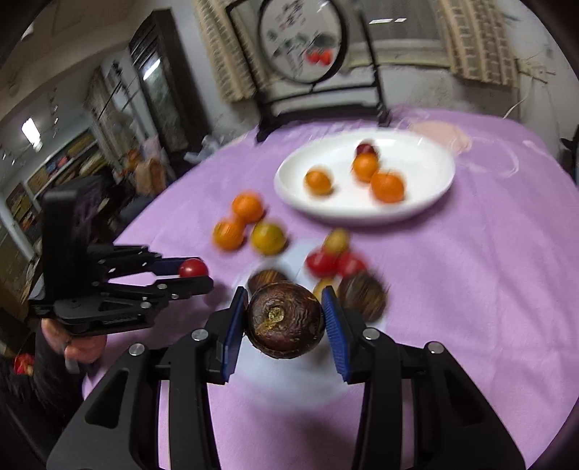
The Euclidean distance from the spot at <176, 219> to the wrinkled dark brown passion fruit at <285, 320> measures 36.1 cm.
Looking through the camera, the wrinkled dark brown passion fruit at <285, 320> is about 10.0 cm away.
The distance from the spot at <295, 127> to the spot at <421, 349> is 63.3 cm.
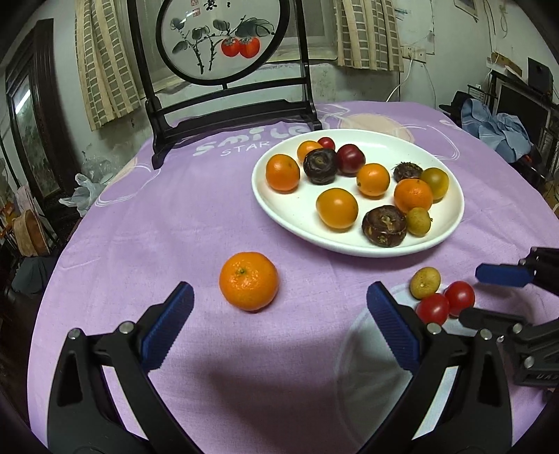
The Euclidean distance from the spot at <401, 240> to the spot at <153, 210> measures 30.2 cm.
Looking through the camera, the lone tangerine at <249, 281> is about 14.3 cm away.
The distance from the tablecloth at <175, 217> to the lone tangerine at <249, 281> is 16.3 cm.
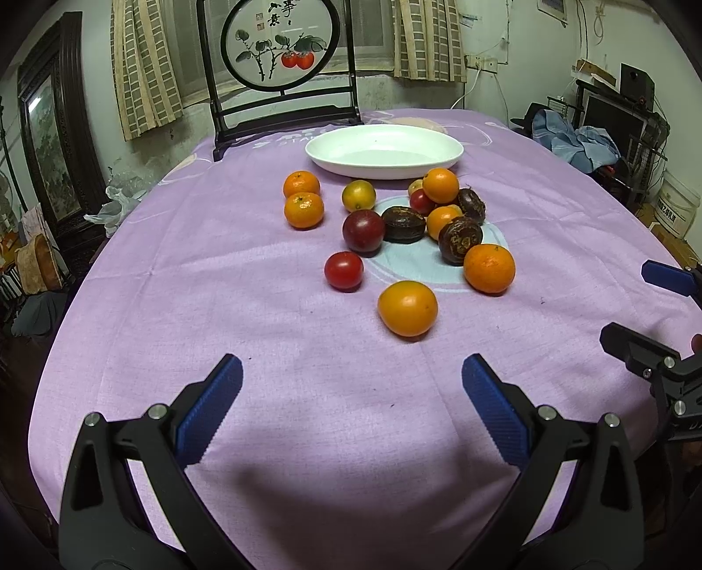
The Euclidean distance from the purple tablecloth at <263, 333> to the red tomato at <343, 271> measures 7.6 cm.
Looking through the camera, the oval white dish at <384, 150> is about 44.2 cm away.
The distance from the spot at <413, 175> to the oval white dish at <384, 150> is 15.4 cm.
